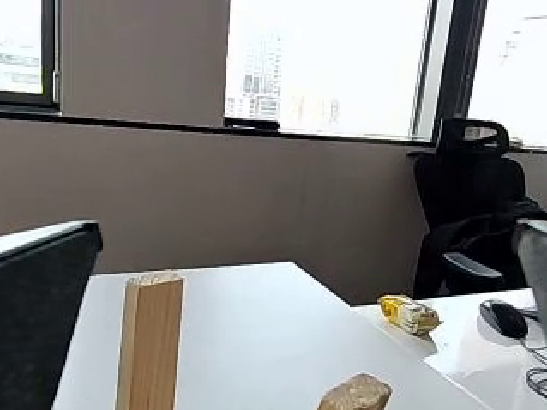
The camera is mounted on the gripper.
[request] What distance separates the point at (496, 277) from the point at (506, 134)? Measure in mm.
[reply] roughly 681 mm
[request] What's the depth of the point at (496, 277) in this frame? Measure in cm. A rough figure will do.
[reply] Roughly 137 cm.
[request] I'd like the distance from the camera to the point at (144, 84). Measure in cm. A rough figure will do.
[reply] About 150 cm.
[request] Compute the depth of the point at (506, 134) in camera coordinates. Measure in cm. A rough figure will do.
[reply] Depth: 182 cm.
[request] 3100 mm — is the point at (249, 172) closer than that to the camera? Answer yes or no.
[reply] yes
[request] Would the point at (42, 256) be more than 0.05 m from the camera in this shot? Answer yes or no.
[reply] yes
